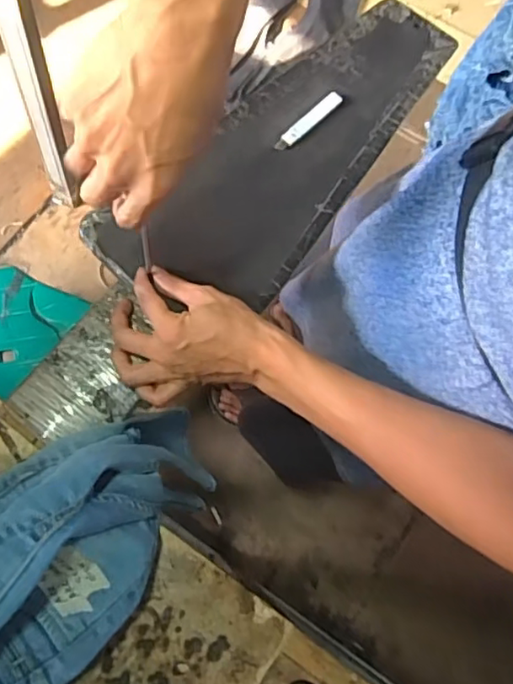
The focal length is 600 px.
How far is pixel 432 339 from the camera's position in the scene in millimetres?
489

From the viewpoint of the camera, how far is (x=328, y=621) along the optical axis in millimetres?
1388

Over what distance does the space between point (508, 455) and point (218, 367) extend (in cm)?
23.1

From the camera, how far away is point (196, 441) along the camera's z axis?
57.08 inches

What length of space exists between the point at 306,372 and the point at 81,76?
288 mm

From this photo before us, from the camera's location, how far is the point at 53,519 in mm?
443

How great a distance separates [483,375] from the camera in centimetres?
46.4

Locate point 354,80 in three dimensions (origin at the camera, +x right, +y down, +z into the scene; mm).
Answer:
(101, -293, 696)

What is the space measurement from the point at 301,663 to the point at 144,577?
0.176 meters

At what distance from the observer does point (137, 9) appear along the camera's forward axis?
0.295 meters

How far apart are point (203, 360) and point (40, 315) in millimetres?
582

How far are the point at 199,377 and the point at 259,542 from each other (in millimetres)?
980

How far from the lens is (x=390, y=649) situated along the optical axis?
139.7 cm

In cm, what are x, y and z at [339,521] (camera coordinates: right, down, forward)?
(17.7, 42.7, 146.0)

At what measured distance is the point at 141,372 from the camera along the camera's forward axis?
53.5 centimetres

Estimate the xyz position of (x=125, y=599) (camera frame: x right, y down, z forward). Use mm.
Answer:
(-119, 227, 512)

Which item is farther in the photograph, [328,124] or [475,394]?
[328,124]

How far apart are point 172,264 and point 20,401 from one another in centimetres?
19.9

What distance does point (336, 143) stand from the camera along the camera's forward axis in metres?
0.655
